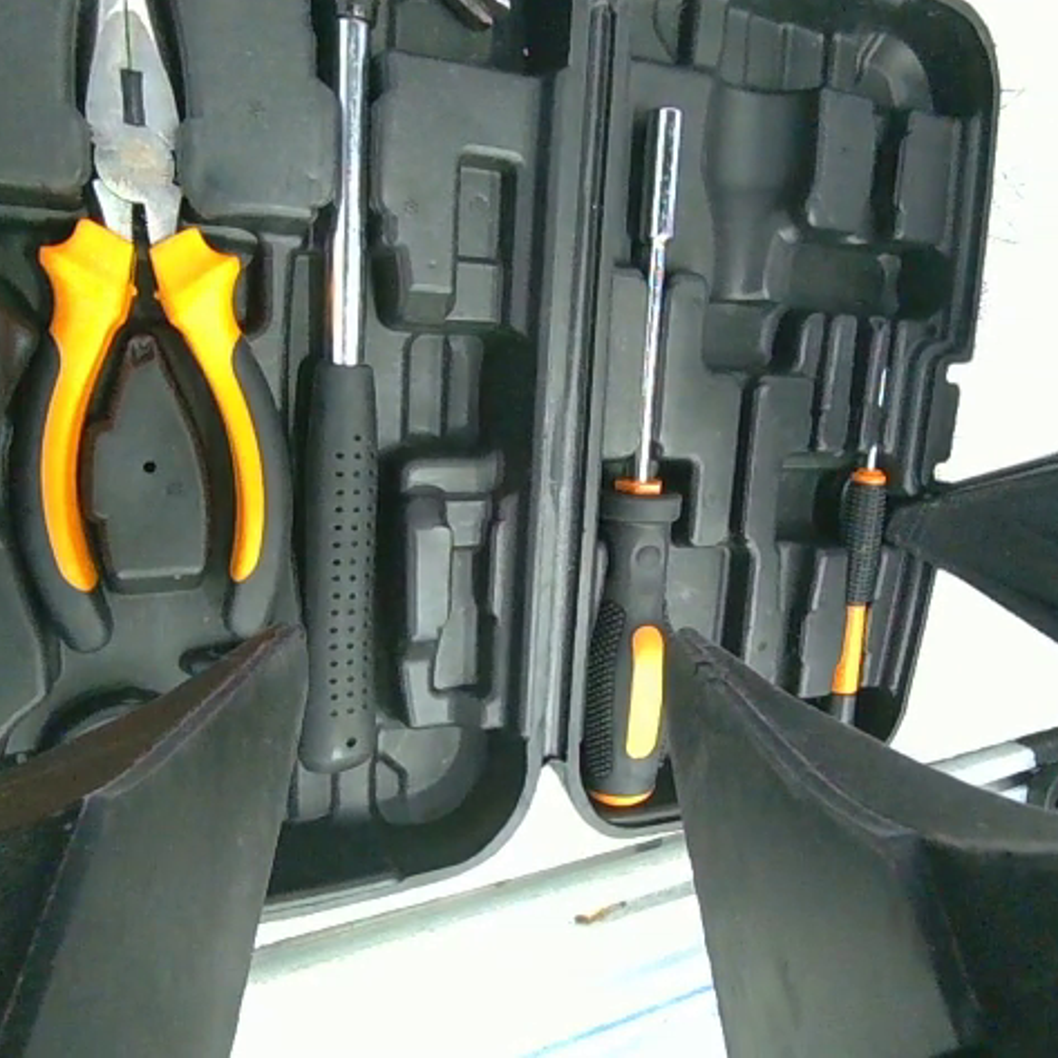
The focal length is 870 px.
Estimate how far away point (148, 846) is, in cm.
8.4
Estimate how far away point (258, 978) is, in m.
0.256
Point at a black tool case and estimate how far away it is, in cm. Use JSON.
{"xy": [837, 101], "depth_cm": 25.3}
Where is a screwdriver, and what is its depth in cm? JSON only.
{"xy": [622, 676], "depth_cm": 24.9}
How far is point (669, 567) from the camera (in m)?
0.264
